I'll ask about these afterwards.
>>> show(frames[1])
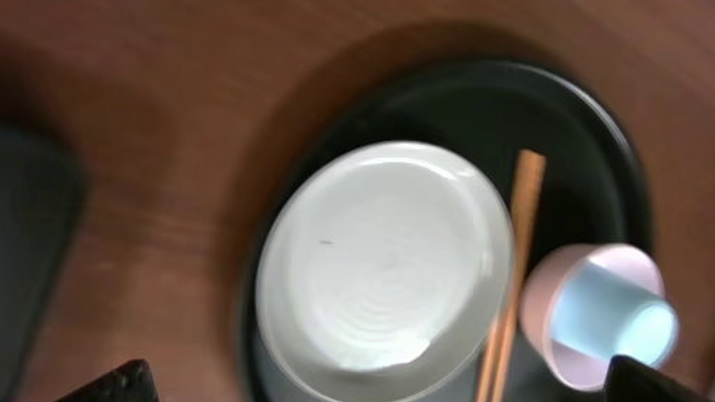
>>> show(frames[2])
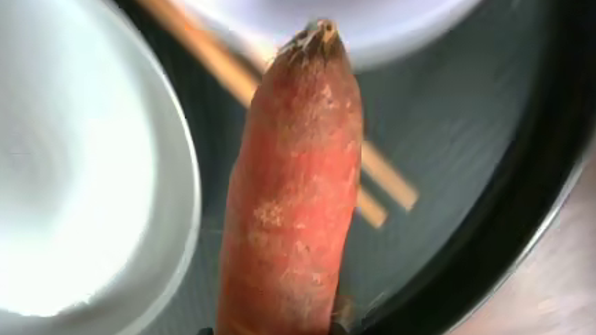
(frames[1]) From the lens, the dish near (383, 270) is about 0.325 m away.
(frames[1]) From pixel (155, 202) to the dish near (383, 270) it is 0.152 m.
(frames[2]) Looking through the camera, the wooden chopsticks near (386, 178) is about 0.202 m away.
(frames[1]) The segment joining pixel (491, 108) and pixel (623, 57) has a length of 0.145 m.
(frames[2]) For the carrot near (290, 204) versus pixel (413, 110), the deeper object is pixel (413, 110).
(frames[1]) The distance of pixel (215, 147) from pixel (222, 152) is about 0.005 m.
